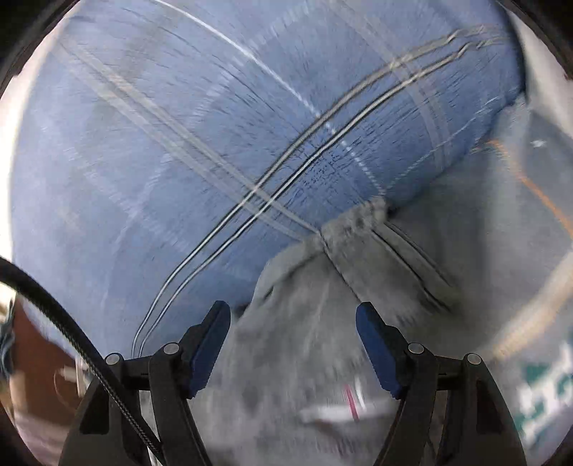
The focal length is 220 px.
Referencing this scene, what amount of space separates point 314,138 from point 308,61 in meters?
0.05

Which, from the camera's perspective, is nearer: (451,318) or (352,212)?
(451,318)

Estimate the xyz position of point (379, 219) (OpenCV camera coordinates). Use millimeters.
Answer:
(78, -23, 184)

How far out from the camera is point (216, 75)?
9.8cm

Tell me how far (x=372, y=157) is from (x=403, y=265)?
0.09m

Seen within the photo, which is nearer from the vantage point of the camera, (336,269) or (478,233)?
(478,233)

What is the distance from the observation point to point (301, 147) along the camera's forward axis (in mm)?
133

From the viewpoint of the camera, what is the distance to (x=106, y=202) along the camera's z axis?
134mm

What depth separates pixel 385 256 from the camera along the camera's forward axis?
180mm

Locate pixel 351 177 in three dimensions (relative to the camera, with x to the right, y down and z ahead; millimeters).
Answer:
(44, -50, 153)

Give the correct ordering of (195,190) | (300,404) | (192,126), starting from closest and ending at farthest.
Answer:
(192,126) < (195,190) < (300,404)

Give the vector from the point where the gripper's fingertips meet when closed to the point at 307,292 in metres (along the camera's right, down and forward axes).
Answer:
(0.014, 0.009, 0.083)

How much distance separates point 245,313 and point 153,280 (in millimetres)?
104

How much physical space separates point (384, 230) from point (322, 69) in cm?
14.5

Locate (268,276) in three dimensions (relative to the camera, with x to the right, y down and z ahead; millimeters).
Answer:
(-21, 28, 202)

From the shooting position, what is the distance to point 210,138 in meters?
0.12

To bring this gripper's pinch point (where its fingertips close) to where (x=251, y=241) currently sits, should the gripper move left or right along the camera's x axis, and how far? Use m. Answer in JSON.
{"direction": "left", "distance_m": 0.033}

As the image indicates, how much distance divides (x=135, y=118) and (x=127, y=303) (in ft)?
0.67

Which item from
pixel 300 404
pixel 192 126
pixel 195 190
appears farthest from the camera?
pixel 300 404

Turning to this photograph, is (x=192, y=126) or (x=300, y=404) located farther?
(x=300, y=404)

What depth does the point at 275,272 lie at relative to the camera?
0.653 feet

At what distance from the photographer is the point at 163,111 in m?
0.11

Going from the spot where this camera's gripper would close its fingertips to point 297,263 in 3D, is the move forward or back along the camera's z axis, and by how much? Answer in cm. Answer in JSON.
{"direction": "forward", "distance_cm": 6.6}

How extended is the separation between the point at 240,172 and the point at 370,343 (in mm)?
126

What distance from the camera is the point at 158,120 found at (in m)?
0.11

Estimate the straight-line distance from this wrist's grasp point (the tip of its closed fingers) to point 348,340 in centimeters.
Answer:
7.2

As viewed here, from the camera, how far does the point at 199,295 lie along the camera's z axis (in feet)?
0.67
